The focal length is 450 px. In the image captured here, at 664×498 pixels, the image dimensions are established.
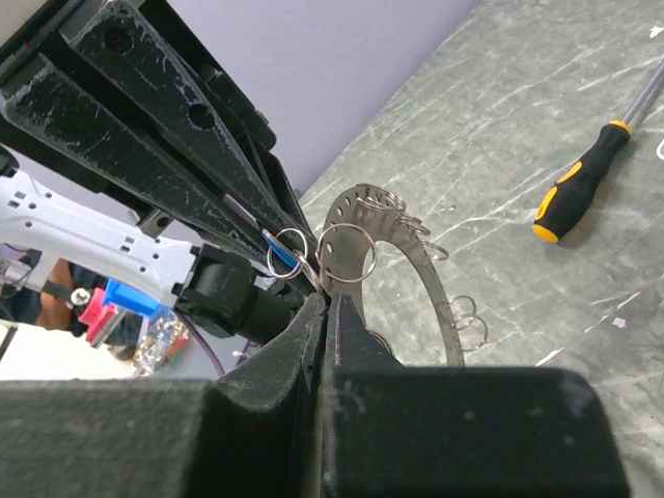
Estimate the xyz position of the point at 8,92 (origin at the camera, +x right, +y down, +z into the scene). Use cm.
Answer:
(-9.5, -4.6, 13.5)

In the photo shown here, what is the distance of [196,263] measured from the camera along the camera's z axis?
48.4 centimetres

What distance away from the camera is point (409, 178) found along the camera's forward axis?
538mm

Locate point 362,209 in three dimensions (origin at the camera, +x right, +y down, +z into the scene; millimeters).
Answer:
(12, -15, 172)

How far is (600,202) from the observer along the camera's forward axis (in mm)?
322

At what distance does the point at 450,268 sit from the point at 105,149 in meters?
0.32

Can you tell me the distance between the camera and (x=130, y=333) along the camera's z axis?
1461mm

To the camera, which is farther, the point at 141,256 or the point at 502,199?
the point at 141,256

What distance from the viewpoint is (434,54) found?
0.66 m

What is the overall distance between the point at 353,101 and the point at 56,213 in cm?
44.7

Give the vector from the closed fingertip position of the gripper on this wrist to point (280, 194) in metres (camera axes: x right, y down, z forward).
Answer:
(-0.024, -0.043, 0.059)

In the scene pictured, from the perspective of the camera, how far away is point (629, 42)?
376 mm

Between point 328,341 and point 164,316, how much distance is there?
33.86 inches

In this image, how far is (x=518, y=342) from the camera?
0.32 meters

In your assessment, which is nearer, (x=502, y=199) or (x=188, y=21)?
(x=502, y=199)

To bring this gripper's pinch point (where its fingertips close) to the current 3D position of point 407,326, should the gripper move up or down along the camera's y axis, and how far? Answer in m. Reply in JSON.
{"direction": "down", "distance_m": 0.053}

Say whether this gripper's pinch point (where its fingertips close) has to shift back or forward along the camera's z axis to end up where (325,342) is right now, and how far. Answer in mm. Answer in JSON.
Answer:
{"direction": "back", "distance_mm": 48}

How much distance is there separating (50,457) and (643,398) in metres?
0.29

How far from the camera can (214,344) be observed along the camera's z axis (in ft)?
2.30

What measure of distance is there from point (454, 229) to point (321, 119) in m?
0.37

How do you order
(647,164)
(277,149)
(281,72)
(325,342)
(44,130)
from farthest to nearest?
(277,149) → (281,72) → (647,164) → (44,130) → (325,342)

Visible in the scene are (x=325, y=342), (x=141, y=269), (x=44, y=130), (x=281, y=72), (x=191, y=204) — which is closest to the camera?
(x=325, y=342)

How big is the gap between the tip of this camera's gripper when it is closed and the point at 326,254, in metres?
0.02

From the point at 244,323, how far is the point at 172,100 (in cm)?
39.5

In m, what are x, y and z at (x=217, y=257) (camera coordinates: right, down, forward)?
(-0.124, 0.010, 0.494)

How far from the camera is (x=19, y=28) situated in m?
0.14

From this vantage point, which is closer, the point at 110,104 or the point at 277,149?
the point at 110,104
